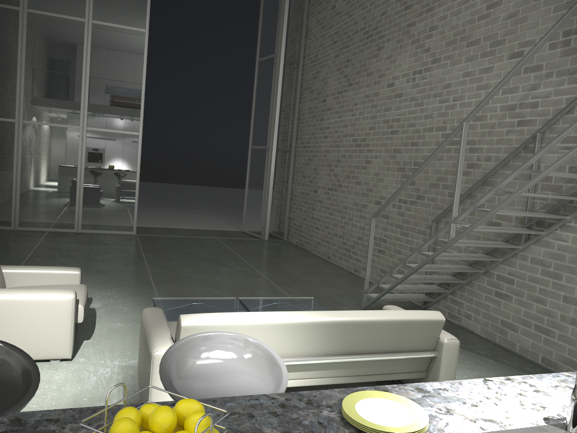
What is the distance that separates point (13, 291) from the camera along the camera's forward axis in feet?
11.8

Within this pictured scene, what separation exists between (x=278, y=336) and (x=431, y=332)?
1.11 m

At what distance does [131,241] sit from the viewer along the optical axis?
9.23m

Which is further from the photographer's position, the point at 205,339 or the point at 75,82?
the point at 75,82

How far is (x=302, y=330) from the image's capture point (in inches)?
121

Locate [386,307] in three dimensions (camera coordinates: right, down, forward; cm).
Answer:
(82, 76, 416)

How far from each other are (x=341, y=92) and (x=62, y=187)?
5.53 metres

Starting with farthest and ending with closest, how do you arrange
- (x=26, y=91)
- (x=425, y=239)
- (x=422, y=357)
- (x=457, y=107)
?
(x=26, y=91), (x=425, y=239), (x=457, y=107), (x=422, y=357)

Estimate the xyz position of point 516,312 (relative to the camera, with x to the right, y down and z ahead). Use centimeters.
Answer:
(225, 94, 492)

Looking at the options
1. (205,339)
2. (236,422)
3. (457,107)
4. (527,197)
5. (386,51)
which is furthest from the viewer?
(386,51)

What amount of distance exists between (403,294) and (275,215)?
18.7ft

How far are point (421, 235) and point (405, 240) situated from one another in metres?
0.36

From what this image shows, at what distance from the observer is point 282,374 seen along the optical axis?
1.81 m

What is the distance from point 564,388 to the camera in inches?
62.6

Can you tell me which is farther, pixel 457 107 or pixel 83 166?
pixel 83 166

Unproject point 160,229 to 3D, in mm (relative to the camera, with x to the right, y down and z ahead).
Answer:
(-2853, 283, 11169)

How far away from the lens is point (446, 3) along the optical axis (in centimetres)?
623

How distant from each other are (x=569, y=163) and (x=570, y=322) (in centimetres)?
140

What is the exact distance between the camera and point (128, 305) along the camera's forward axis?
5.30m

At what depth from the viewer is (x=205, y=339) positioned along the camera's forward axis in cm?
194

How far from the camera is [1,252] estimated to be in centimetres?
733

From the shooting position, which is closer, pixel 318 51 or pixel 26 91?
pixel 26 91

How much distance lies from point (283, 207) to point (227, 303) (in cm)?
652
